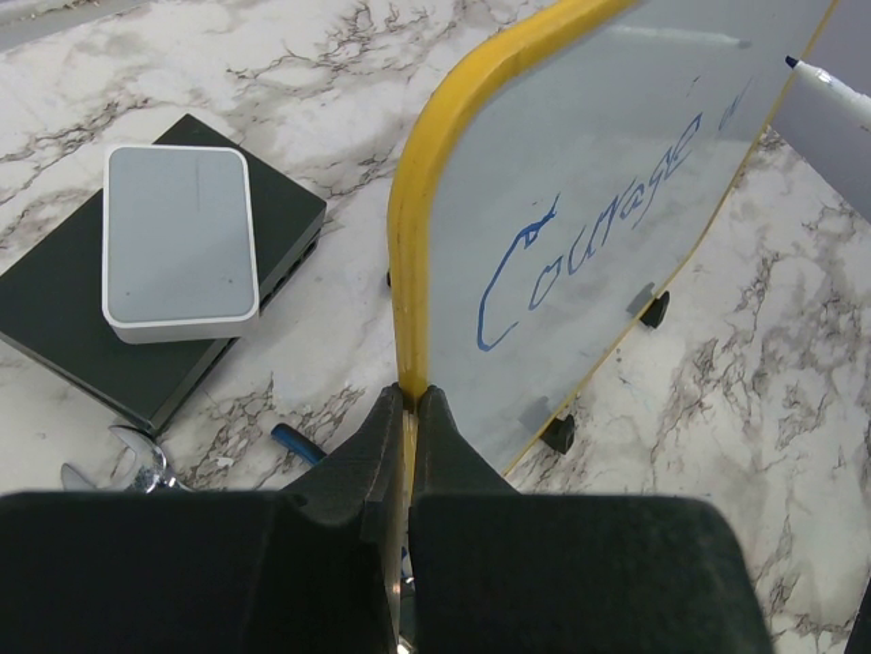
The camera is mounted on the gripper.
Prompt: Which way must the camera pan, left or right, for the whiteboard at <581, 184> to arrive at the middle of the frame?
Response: right

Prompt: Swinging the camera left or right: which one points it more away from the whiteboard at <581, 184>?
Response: left

